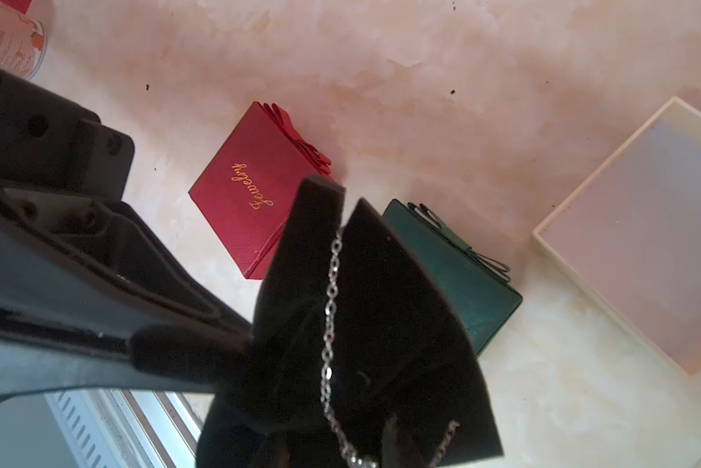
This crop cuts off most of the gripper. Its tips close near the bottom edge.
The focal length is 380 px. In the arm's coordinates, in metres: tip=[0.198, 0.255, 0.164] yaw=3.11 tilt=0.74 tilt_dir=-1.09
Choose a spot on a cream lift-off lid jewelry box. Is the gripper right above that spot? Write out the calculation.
Cream lift-off lid jewelry box: pixel (700, 237)
Going straight down, the gripper lands at: (433, 360)
Gap right in the picture: about 0.132 m
Gap up in the picture: about 0.064 m
Picture right, in the arm's axes = (cos(yaw), sin(yaw)) = (cos(3.11), sin(3.11)) = (-1.000, 0.032)
Picture up, in the arm's axes = (-sin(yaw), cos(yaw)) = (-0.032, -1.000)
Move = gap right * picture right + gap up * picture up = 0.132 * (-1.000, 0.032) + 0.064 * (-0.032, -1.000) = (-0.134, -0.060) m
New position = tip + move = (0.198, 0.255) + (-0.134, -0.060) = (0.064, 0.195) m
Length of the move = sqrt((-0.134)^2 + (-0.060)^2) = 0.147 m
Lined up (within 0.02 m)? 0.147 >= 0.02, so no
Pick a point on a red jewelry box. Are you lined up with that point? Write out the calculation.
Red jewelry box: pixel (256, 196)
Going straight down, the gripper lands at: (433, 360)
Gap right in the picture: about -0.108 m
Gap up in the picture: about 0.097 m
Picture right, in the arm's axes = (cos(yaw), sin(yaw)) = (cos(3.11), sin(3.11)) = (-1.000, 0.032)
Picture up, in the arm's axes = (-sin(yaw), cos(yaw)) = (-0.032, -1.000)
Move = gap right * picture right + gap up * picture up = -0.108 * (-1.000, 0.032) + 0.097 * (-0.032, -1.000) = (0.105, -0.100) m
New position = tip + move = (0.198, 0.255) + (0.105, -0.100) = (0.303, 0.155) m
Length of the move = sqrt(0.105^2 + (-0.100)^2) = 0.145 m
Lined up (within 0.02 m)? 0.145 >= 0.02, so no
